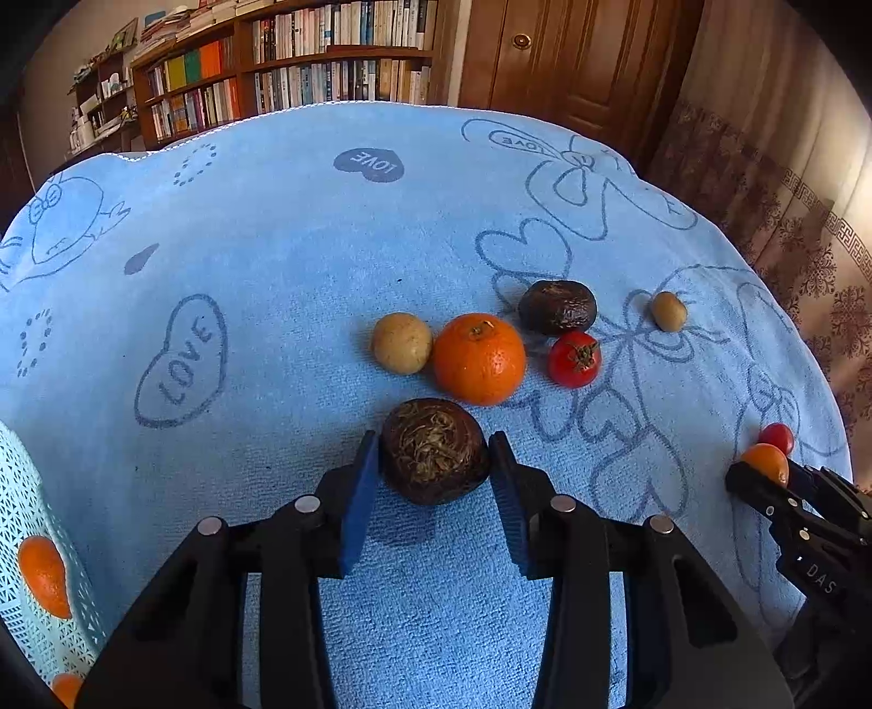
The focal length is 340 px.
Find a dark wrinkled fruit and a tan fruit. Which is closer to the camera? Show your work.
Dark wrinkled fruit: pixel (434, 449), depth ~ 10.7 cm
Tan fruit: pixel (401, 336), depth ~ 13.5 cm
Depths: 10.7 < 13.5
Closer: dark wrinkled fruit
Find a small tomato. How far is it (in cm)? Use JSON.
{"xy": [573, 358], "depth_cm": 13.9}
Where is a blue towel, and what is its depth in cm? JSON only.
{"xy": [195, 296], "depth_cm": 15.9}
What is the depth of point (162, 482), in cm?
10.2
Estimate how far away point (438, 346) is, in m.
0.134
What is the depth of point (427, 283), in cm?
18.2
